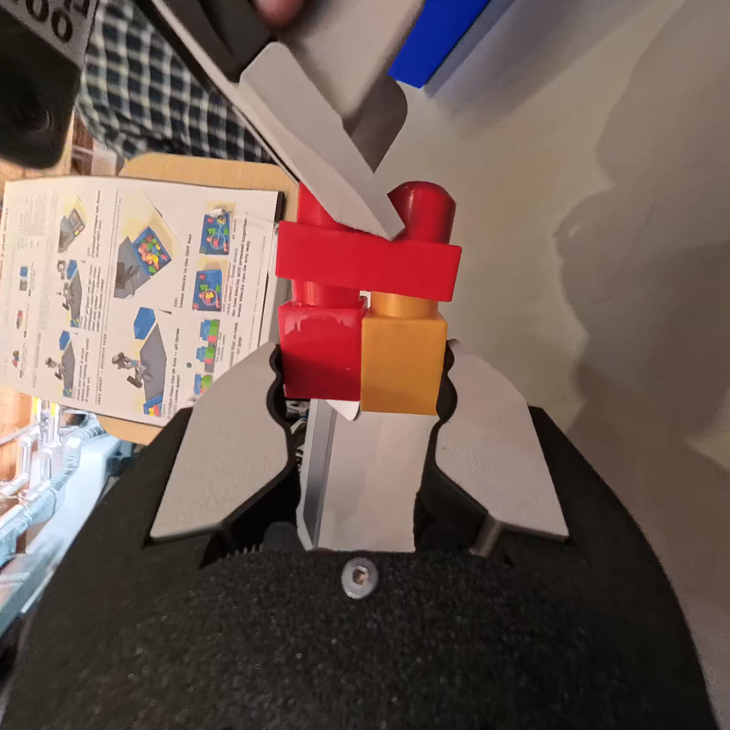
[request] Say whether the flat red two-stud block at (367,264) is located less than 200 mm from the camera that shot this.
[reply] yep
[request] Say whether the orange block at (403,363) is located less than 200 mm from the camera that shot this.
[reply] yep
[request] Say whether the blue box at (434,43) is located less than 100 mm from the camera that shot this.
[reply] nope
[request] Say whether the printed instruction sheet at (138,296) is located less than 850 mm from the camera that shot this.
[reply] yep
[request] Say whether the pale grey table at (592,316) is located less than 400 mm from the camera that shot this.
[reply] yep
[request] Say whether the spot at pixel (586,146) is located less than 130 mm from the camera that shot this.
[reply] nope
